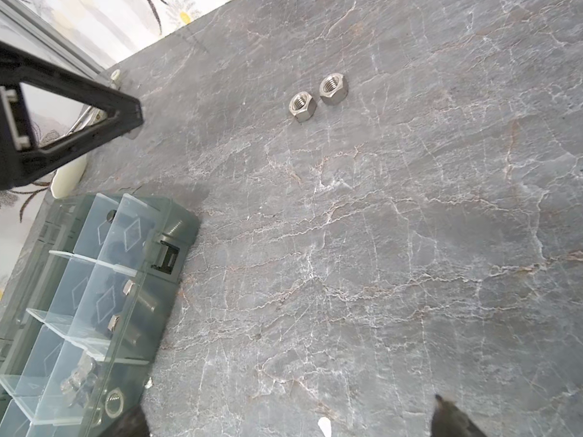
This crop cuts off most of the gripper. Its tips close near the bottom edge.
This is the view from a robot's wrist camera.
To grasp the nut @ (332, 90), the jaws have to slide right.
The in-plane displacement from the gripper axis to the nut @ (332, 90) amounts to 1.8in to the right and 2.6in up.
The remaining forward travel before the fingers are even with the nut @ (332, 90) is 10.6in.
